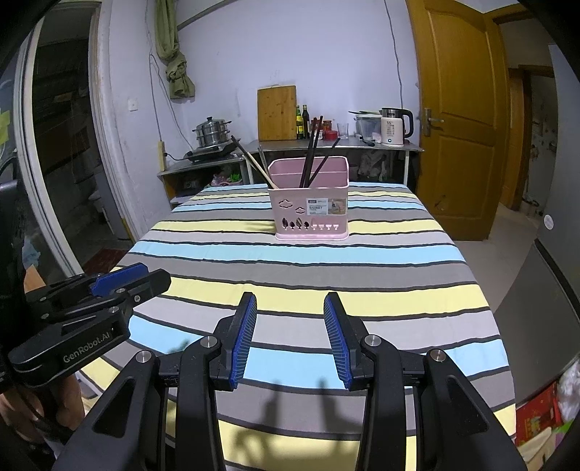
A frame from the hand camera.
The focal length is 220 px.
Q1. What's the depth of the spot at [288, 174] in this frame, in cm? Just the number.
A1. 41.1

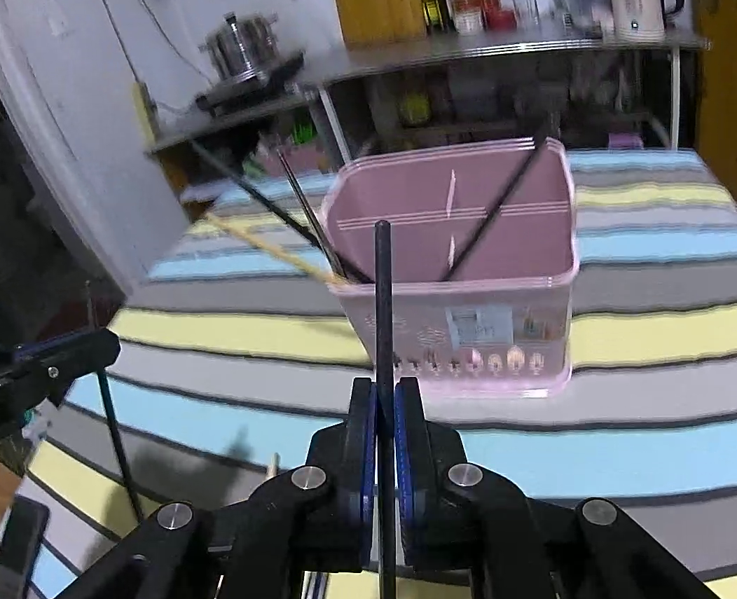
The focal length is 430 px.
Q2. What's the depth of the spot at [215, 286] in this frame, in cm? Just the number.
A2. 47.7

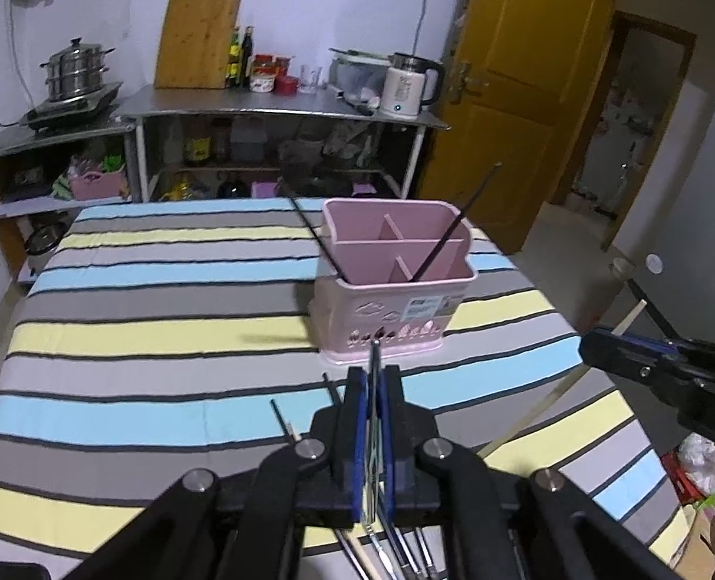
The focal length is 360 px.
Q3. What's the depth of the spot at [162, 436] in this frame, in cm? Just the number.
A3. 26.7

